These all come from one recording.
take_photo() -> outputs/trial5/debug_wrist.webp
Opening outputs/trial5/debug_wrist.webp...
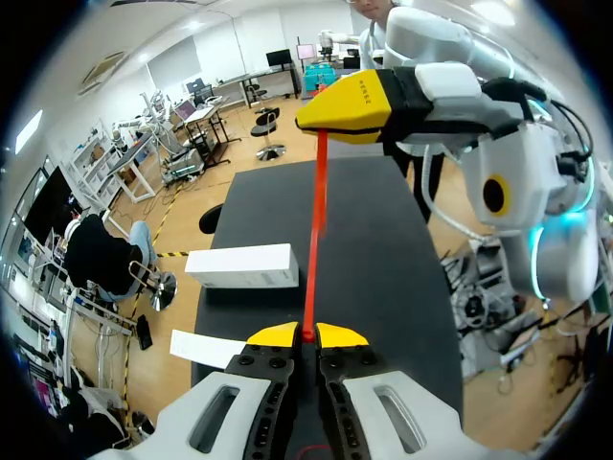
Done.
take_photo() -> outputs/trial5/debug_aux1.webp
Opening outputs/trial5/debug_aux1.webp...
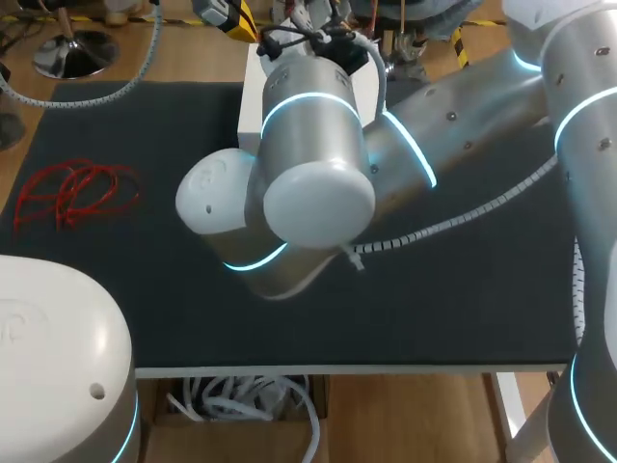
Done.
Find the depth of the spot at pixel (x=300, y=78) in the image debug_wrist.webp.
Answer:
~360 cm.
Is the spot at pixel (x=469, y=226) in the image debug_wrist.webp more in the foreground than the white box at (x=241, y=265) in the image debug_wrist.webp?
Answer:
No.
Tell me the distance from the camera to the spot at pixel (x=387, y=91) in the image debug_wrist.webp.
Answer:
~7 cm.
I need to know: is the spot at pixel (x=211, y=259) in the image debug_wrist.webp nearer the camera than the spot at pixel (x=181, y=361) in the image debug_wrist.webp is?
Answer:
Yes.
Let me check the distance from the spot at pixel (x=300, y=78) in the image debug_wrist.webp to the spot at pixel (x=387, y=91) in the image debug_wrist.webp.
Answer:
~502 cm.
